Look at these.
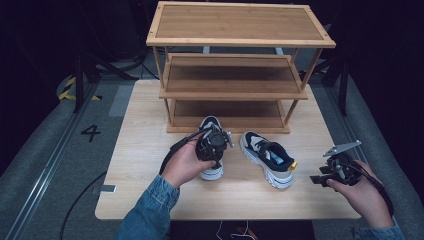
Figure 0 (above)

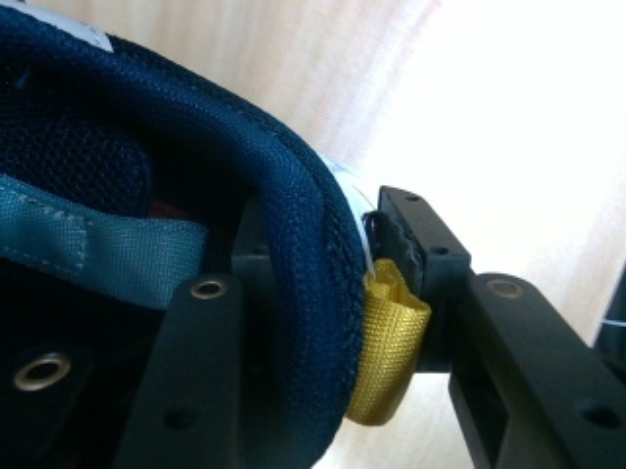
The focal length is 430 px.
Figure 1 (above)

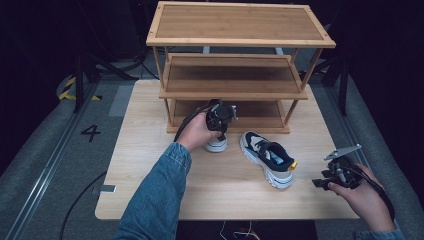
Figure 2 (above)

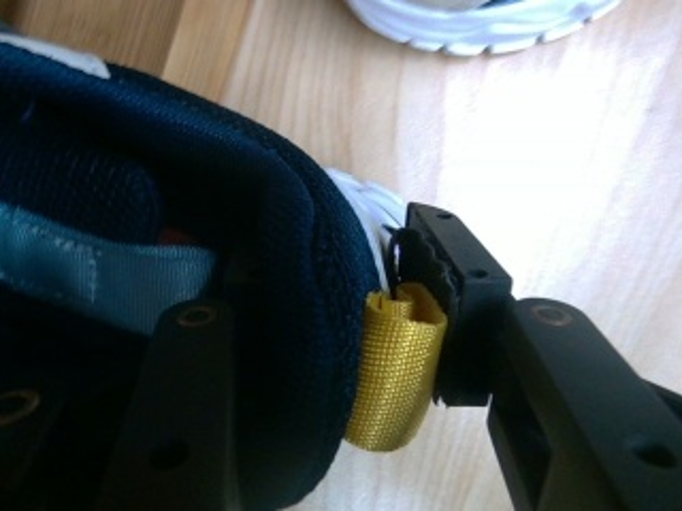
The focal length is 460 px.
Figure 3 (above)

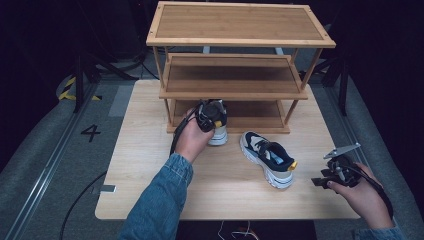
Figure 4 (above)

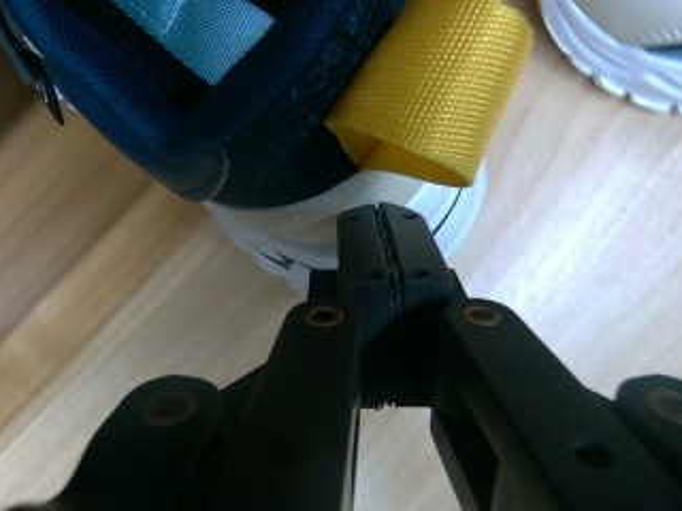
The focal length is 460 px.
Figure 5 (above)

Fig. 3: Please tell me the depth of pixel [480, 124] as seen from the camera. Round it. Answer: 17cm
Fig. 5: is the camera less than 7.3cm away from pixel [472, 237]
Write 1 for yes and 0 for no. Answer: 0
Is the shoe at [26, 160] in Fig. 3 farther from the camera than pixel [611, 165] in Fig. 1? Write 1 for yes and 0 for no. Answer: 0
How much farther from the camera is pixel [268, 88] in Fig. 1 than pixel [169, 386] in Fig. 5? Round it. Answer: 11cm
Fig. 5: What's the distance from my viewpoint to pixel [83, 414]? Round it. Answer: 18cm
